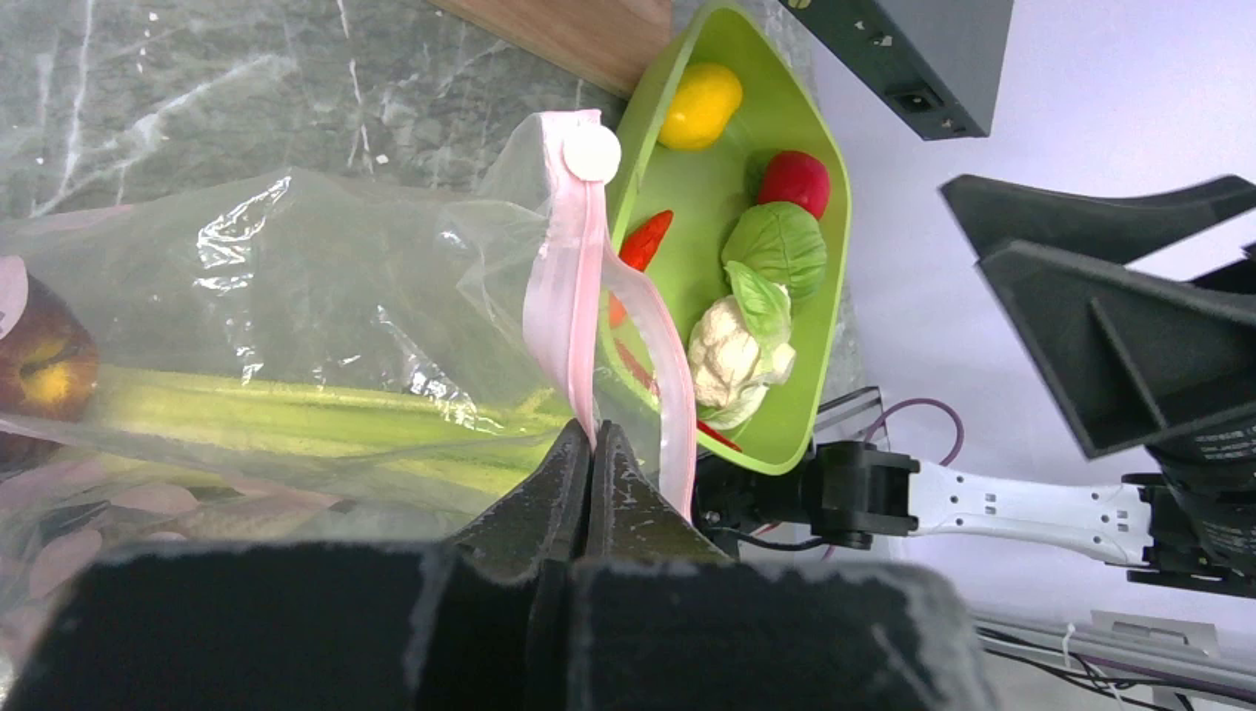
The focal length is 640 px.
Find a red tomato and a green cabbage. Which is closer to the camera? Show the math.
Red tomato: at (796, 178), depth ≈ 61.2 cm
Green cabbage: at (773, 243), depth ≈ 55.5 cm
Depths: 55.5 < 61.2
Answer: green cabbage
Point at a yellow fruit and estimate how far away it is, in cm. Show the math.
Location: (704, 102)
Edge pixels: (685, 149), (721, 65)
Apparent size = √((721 − 685)² + (149 − 65)²) = 91 px
Physical size ≈ 7.9 cm
Depth = focal length × physical size / apparent size = 640 × 7.9 / 91 = 55.6 cm
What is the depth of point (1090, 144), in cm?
63.3
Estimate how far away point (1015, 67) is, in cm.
66.5
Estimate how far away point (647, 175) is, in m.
0.55
